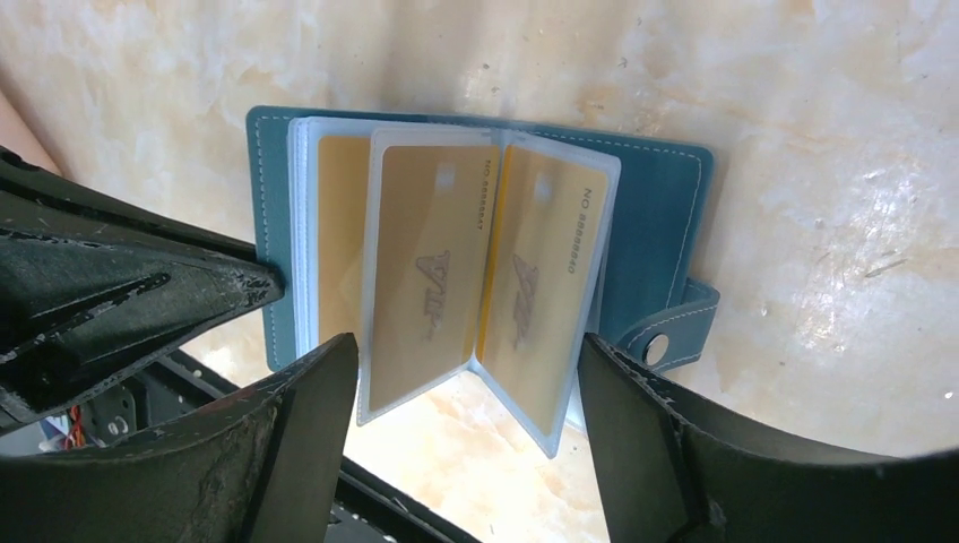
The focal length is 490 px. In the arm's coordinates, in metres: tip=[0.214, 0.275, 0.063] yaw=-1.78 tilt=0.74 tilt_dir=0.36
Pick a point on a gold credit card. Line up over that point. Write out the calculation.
Gold credit card: at (430, 260)
Where the gripper would land: (498, 317)
Gap right in the picture ≈ -0.017 m
Gap up in the picture ≈ 0.022 m
Picture right, in the arm's axes = (cos(yaw), sin(yaw)) = (cos(-1.78), sin(-1.78)) = (-0.208, -0.978)
Picture up, in the arm's axes = (-sin(yaw), cos(yaw)) = (0.978, -0.208)
Move = gap right × picture right + gap up × picture up = -0.017 × (-0.208, -0.978) + 0.022 × (0.978, -0.208) = (0.025, 0.012) m
New position = tip + move = (0.214, 0.275) + (0.025, 0.012) = (0.239, 0.287) m
Length of the move = √(0.025² + 0.012²) = 0.028 m
Lined up to begin with (within 0.02 m)? 0.028 ≥ 0.02, so no
